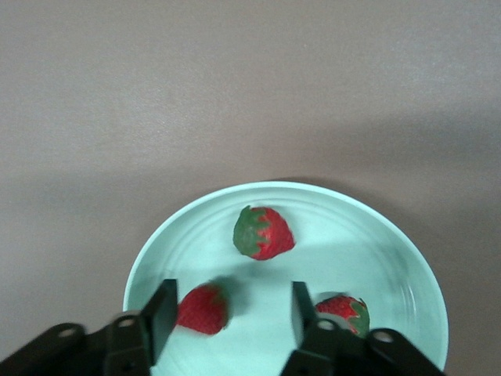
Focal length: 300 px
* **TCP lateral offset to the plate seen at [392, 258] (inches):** right by 3.7
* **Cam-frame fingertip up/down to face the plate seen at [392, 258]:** up
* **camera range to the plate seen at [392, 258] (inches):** 7.1
